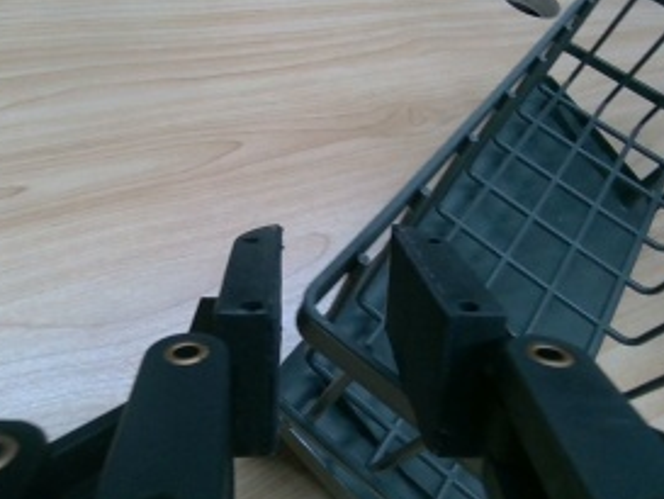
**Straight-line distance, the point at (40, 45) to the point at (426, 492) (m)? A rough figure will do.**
About 0.27 metres.

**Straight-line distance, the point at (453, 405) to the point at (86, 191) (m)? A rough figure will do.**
About 0.19 metres.

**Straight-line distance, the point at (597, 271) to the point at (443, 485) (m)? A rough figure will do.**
About 0.13 metres.

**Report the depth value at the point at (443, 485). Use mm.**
About 161 millimetres.

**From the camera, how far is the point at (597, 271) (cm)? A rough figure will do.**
About 24 centimetres.

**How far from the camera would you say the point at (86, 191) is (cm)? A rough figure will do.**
About 22 centimetres.

